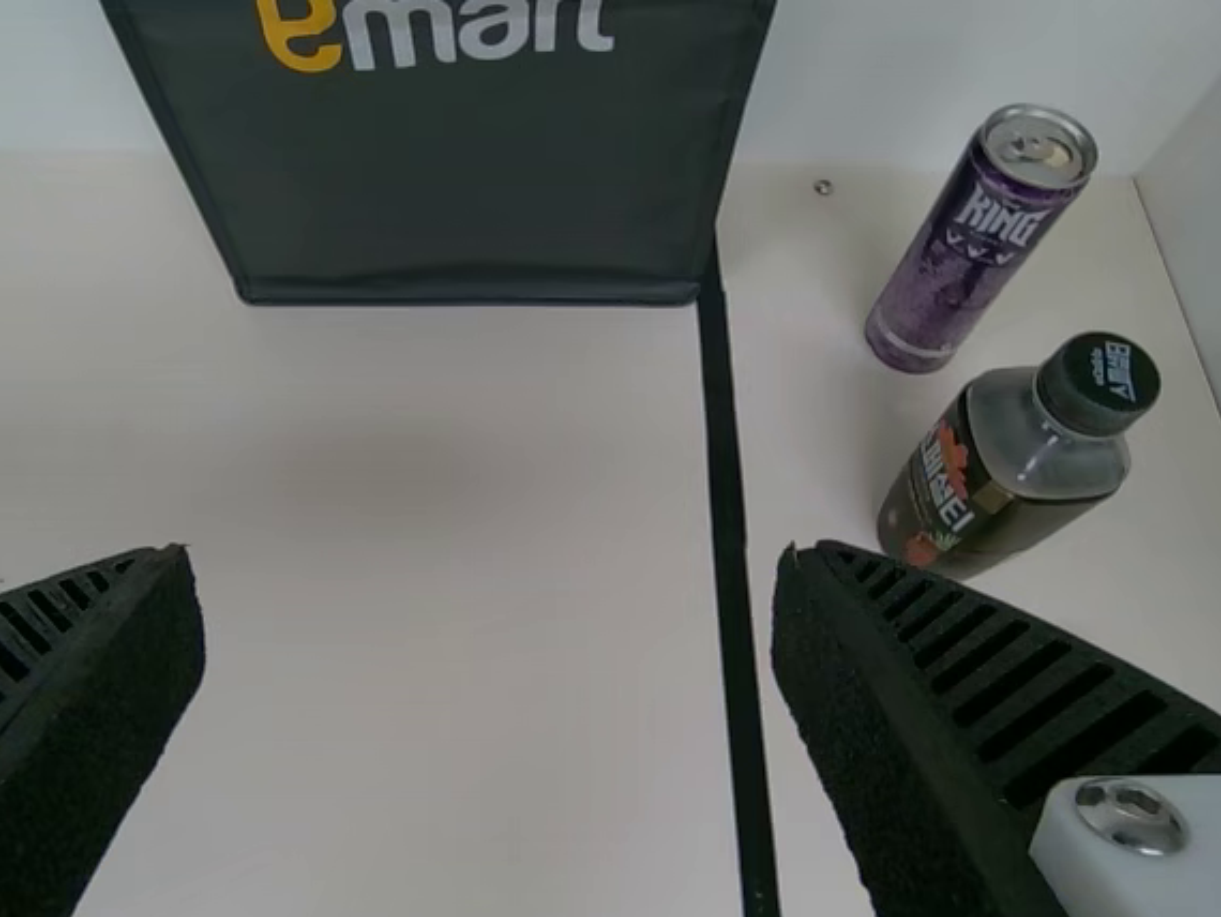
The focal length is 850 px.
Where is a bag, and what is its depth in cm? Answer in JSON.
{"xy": [480, 193], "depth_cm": 44.7}
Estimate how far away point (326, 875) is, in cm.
39.3
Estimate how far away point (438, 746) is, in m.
0.419
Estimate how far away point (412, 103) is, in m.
0.387
